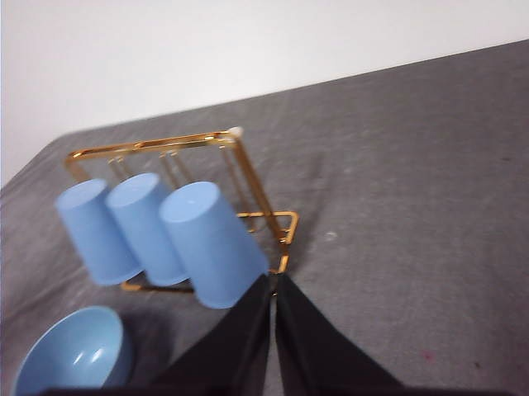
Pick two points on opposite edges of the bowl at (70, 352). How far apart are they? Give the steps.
Physical size ≈ 11.2 cm
Edge pixels: (26, 354), (131, 343)
Apparent size = √((131 − 26)² + (354 − 343)²) = 106 px
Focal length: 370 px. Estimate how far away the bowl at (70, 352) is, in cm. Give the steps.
Distance = focal length × physical size ÷ apparent size = 370 × 11.2 ÷ 106 = 39.1 cm
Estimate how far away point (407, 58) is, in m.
0.652
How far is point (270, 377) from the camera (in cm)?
34.5
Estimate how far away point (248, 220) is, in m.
0.508
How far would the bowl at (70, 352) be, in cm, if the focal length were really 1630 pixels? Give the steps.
Distance = focal length × physical size ÷ apparent size = 1630 × 11.2 ÷ 106 = 172.2 cm
